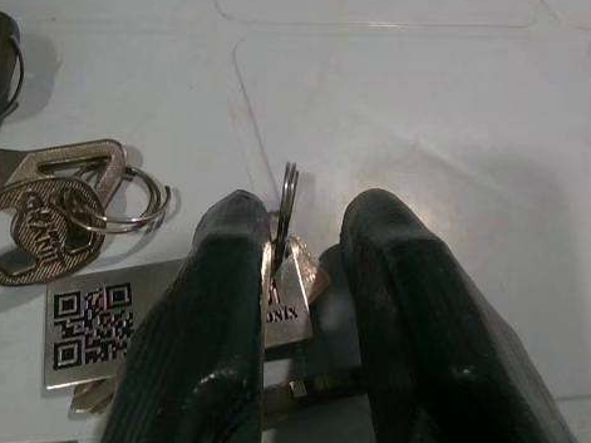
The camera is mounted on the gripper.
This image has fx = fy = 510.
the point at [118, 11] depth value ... 0.134 metres
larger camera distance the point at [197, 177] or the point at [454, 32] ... the point at [454, 32]
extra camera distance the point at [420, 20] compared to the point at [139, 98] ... 0.032 metres
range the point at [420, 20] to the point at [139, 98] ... 0.087 metres
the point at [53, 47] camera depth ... 0.123 metres
